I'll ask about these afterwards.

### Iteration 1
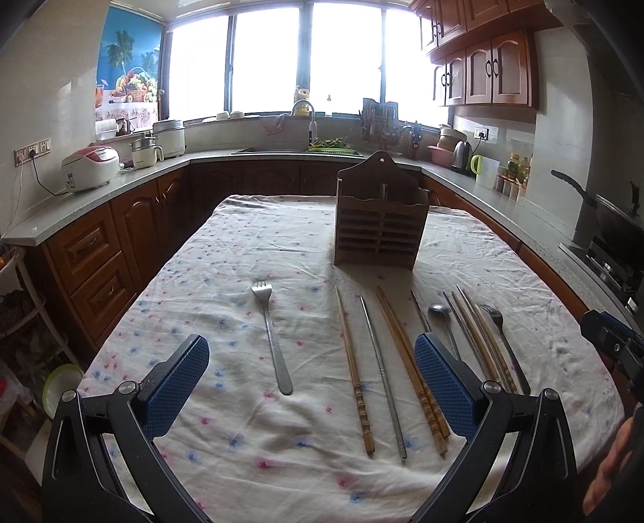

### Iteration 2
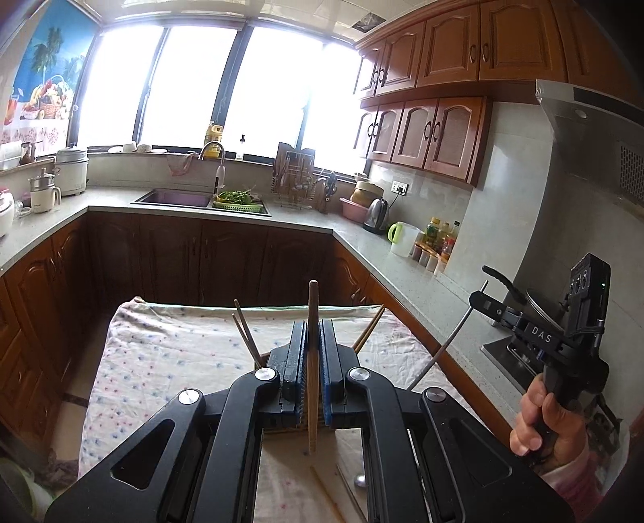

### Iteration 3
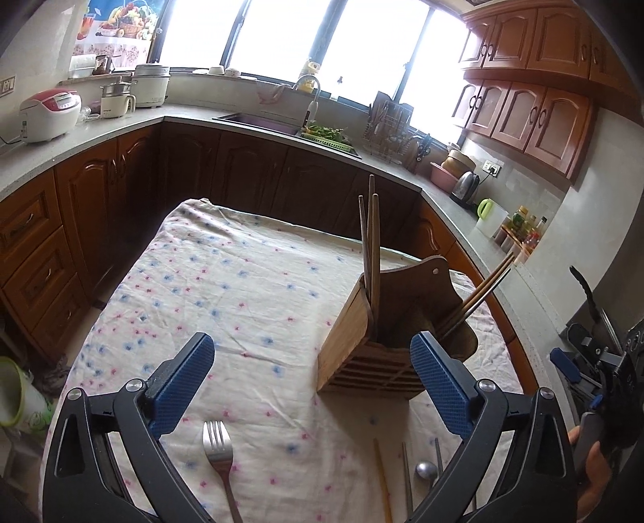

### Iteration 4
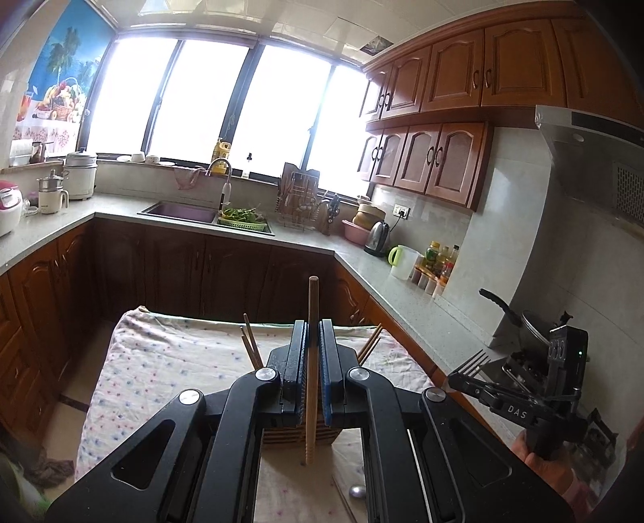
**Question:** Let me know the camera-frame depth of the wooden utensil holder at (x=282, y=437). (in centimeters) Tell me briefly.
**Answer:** Somewhere near 31.3 cm.

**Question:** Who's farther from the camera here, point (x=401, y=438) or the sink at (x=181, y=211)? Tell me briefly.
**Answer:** Farther: the sink at (x=181, y=211)

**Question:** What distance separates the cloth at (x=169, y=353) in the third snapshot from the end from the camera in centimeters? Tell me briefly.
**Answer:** Looks like 42.6 cm.

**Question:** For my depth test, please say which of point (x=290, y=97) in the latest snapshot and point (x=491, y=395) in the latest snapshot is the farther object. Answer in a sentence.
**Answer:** Point (x=290, y=97) in the latest snapshot, it's more distant.

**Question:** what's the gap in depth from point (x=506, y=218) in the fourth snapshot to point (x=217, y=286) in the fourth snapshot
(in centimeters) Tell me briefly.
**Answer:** 60.3 cm, approximately.

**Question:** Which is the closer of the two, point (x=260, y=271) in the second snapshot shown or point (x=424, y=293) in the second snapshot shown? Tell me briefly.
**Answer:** Going with point (x=424, y=293) in the second snapshot shown.

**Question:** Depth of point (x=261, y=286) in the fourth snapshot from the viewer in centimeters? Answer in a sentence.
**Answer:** It's 141.4 cm away.

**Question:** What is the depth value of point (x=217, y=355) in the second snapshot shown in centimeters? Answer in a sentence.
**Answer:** I'd say 46.4 cm.

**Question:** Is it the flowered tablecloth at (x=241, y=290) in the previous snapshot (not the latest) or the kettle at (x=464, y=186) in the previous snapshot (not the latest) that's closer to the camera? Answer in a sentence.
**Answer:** The flowered tablecloth is closer.

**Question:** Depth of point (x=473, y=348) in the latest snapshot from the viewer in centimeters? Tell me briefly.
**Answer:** Close to 70.8 cm.

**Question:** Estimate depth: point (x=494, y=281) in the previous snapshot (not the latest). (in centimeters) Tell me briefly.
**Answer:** Estimated at 23.8 cm.

